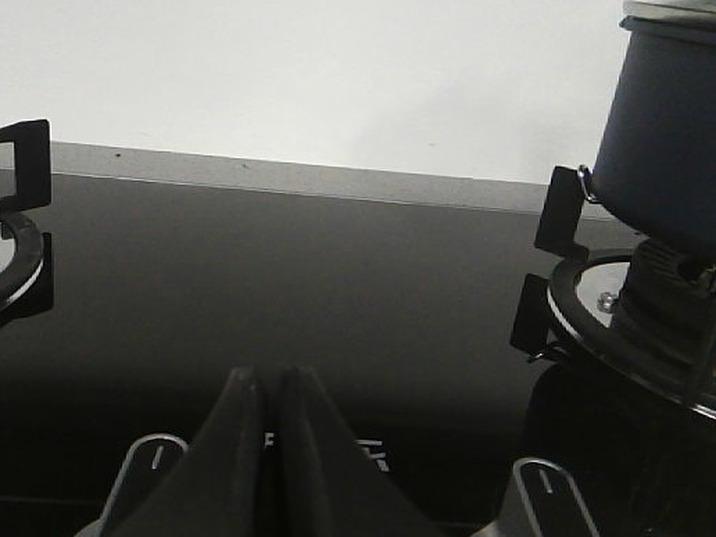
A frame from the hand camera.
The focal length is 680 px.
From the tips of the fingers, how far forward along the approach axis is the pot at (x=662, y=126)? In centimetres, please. 17.5 cm
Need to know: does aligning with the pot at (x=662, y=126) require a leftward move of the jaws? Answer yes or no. No
